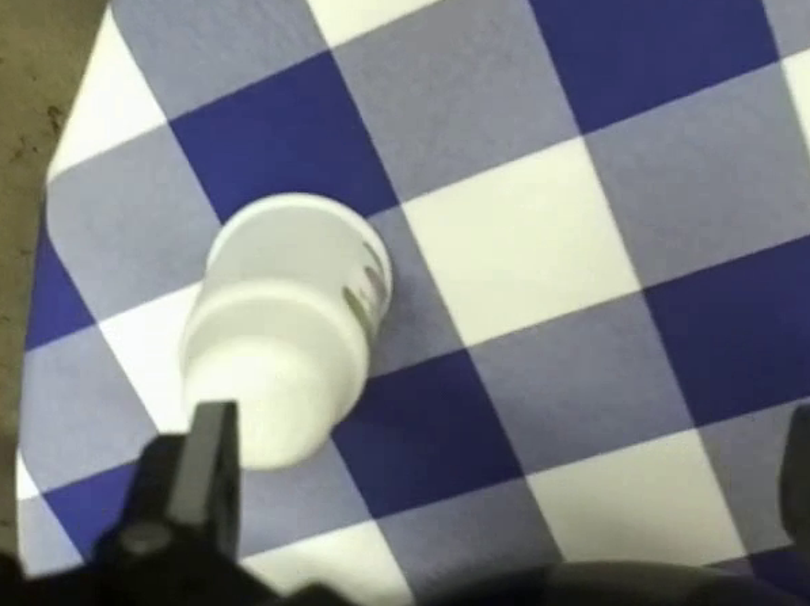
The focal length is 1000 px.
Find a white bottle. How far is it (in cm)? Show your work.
Pixel: (285, 319)
Endpoints: (196, 303), (369, 360)
Size in pixels = sqrt((369 - 196)**2 + (360 - 303)**2) = 182 px
Real size ~ 3.9 cm
Depth = focal length * real size / size in pixels = 1000 * 3.9 / 182 = 21.4 cm
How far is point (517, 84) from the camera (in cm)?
22.9
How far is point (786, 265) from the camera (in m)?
0.237
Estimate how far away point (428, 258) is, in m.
0.250
